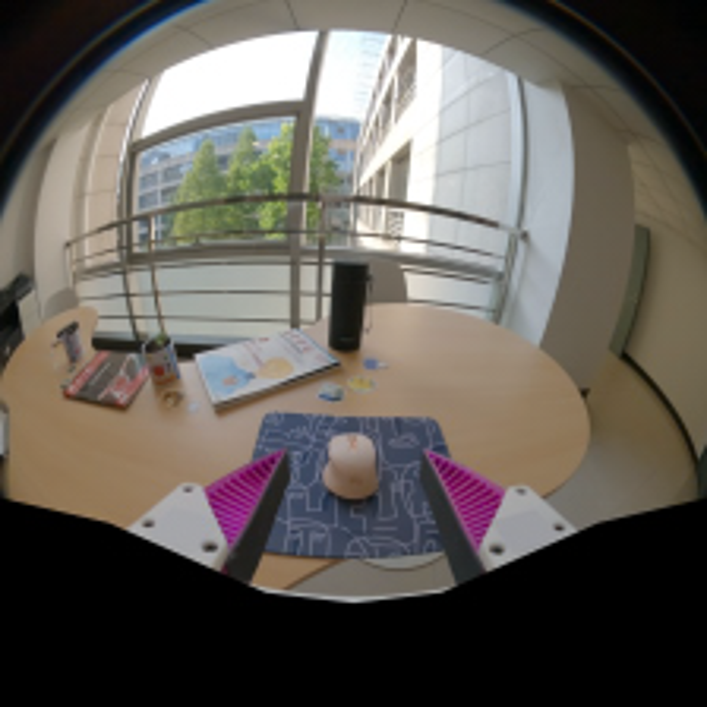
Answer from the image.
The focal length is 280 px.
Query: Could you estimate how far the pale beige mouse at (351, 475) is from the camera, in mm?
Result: 325 millimeters
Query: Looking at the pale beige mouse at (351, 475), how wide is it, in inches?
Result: 2.4 inches
